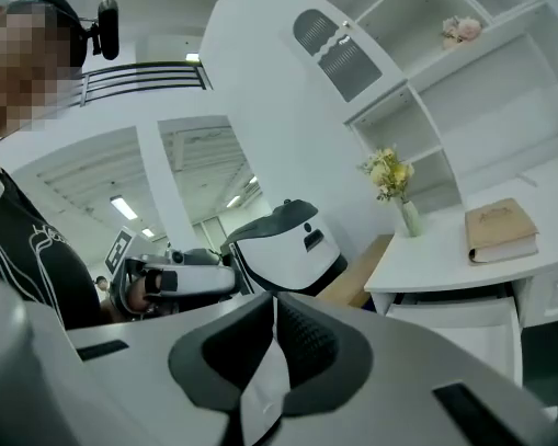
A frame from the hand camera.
### Give the depth of point (382,248) relative to the camera.
Approx. 0.78 m

### Determine whether point (212,78) is positioned at a distance of less than 3 m from the camera.
Yes

### How far away does point (292,84) sit from the point where this was shot?
Approx. 1.00 m

### Does point (223,127) or point (232,58) sit farther from the camera?
Point (223,127)

### Can you tell how far point (350,157) is from the camera?
Approx. 0.93 m

### how far apart point (223,127) and point (292,84)
Approx. 1.23 m

### Estimate depth: point (193,94).
Approx. 1.47 m

